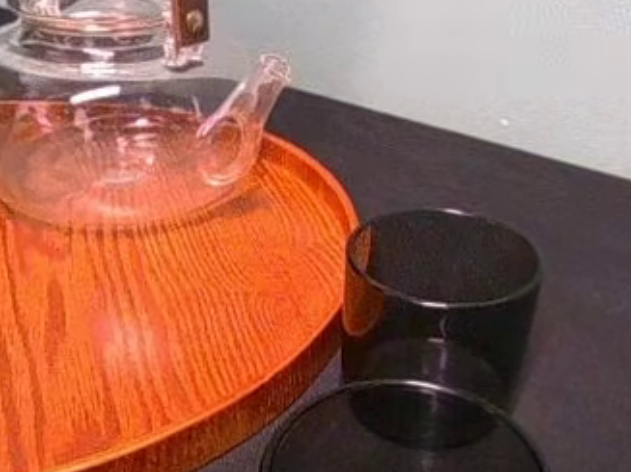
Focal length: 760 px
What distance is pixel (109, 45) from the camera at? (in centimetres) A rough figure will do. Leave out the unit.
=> 35
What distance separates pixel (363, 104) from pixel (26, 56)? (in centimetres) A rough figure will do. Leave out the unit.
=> 27
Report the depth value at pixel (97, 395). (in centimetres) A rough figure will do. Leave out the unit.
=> 27
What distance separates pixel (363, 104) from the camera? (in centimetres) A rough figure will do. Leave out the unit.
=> 57
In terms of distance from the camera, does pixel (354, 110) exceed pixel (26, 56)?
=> Yes.
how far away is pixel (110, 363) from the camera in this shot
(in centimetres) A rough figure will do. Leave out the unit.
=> 29
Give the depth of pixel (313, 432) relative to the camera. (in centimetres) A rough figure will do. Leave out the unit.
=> 19
